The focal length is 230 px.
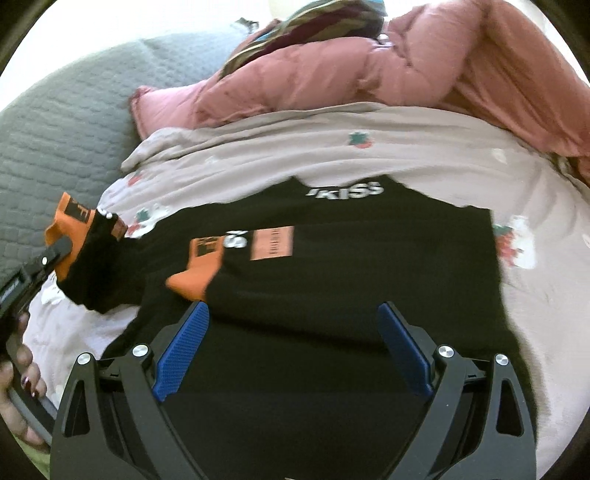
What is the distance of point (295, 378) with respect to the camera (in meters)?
0.143

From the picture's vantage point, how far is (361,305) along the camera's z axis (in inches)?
6.73

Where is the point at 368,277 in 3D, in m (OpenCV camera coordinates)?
(0.066, 0.031, 0.192)

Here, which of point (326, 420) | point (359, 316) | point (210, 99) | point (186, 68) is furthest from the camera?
point (186, 68)

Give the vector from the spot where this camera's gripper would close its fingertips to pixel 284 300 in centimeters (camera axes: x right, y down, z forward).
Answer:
(-0.9, 1.1, 5.4)

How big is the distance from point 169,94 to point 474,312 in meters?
0.968

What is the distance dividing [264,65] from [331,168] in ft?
1.129

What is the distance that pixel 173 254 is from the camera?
26.5 centimetres

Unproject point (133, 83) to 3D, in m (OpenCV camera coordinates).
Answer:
(-0.621, -0.616, 0.543)

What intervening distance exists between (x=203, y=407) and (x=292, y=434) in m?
0.069

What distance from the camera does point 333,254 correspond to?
21.6 cm

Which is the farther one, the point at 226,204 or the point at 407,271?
the point at 226,204

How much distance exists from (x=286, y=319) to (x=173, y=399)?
12.0 centimetres

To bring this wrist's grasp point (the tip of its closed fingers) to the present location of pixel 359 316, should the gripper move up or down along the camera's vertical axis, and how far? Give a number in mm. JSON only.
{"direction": "down", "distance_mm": 20}

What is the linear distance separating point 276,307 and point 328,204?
0.474ft

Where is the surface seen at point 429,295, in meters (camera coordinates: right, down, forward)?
(0.117, 0.045, 0.167)

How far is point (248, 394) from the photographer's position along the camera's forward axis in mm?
135

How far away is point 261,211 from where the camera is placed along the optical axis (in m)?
0.283

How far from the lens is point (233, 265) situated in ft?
0.759

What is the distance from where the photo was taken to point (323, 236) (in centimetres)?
23.6

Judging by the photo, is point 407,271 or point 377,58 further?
point 377,58

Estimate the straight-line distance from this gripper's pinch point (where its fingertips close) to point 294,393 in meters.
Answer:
0.070

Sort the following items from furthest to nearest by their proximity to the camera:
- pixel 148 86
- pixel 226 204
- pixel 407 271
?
pixel 148 86
pixel 226 204
pixel 407 271

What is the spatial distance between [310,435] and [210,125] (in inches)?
24.94

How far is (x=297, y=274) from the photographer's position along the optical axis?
8.11 inches

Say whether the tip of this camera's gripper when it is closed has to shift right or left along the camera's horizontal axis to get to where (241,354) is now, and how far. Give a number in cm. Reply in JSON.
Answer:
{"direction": "left", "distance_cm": 4.3}
